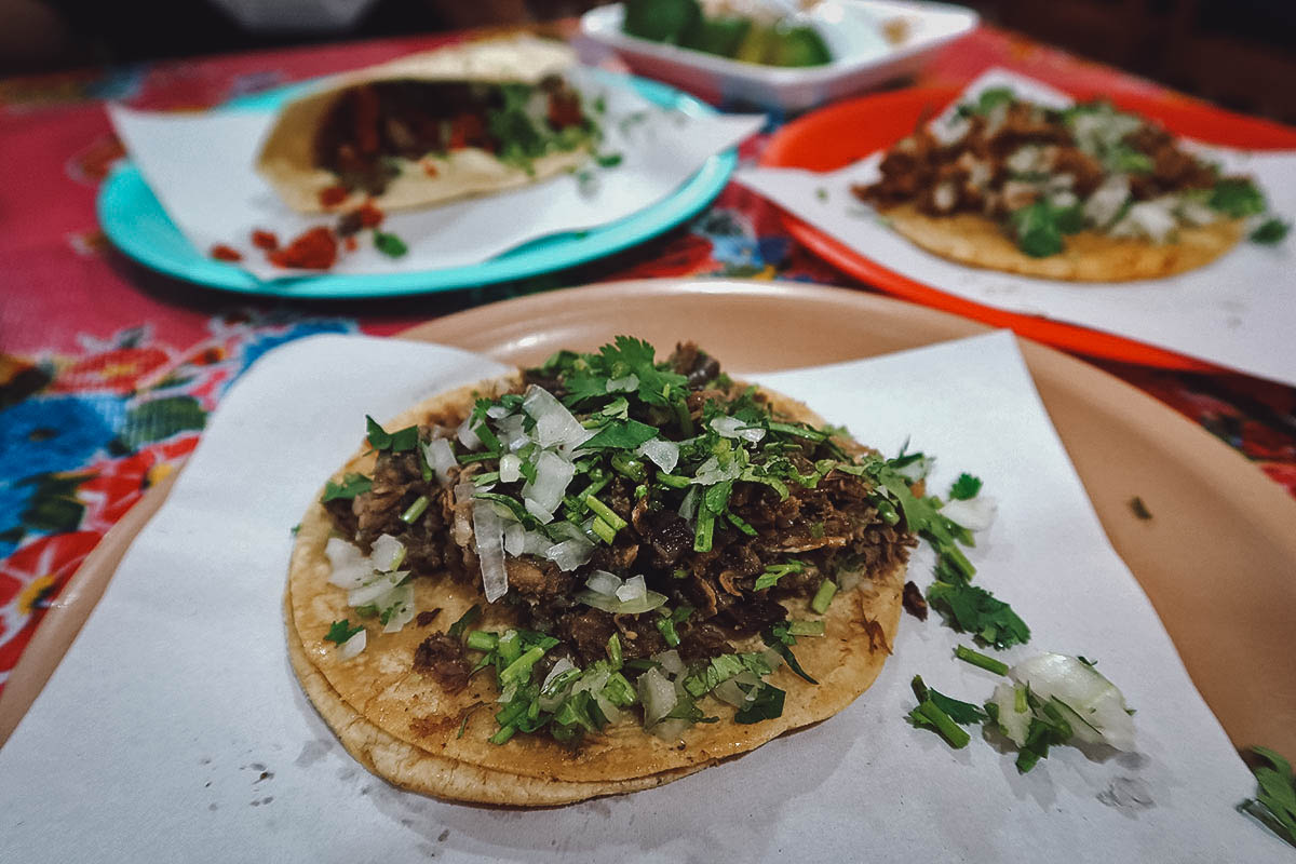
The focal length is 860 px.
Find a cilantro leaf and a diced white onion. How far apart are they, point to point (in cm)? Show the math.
Cilantro leaf: at (979, 612), depth ~ 17.2 cm
Diced white onion: at (1080, 697), depth ~ 15.3 cm
Gap in the image plane ~ 1.5 cm
Depth gap = 17.2 - 15.3 = 1.9 cm
Straight-line distance = sqrt(gap in the image plane**2 + depth gap**2) = sqrt(1.5**2 + 1.9**2) = 2.4 cm
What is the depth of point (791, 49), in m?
0.394
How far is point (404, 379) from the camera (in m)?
0.217
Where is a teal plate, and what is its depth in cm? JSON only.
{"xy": [527, 259], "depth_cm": 27.1}
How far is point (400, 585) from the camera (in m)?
0.178
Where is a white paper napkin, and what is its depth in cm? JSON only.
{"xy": [441, 231], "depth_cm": 29.9}
